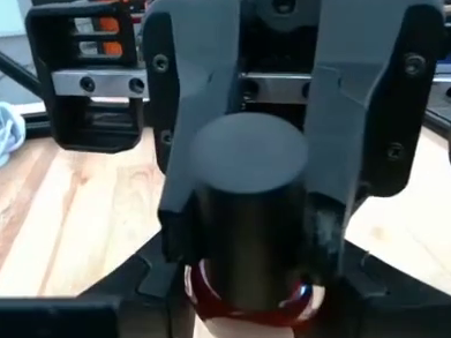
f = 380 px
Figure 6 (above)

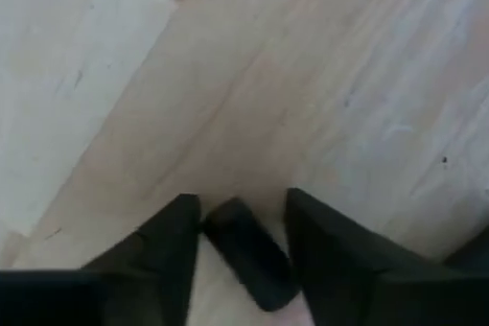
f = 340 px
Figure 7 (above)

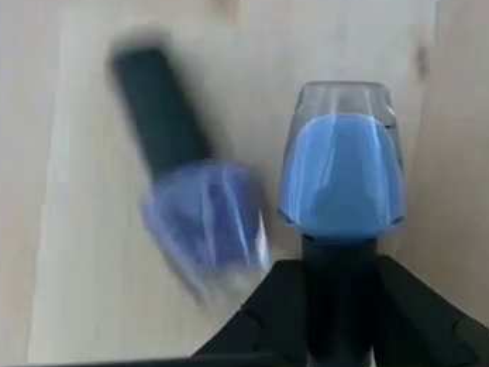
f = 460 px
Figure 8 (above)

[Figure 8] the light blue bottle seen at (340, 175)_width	21 mm
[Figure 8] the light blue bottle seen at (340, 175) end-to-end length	31 mm
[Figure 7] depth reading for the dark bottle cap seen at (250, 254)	91 mm
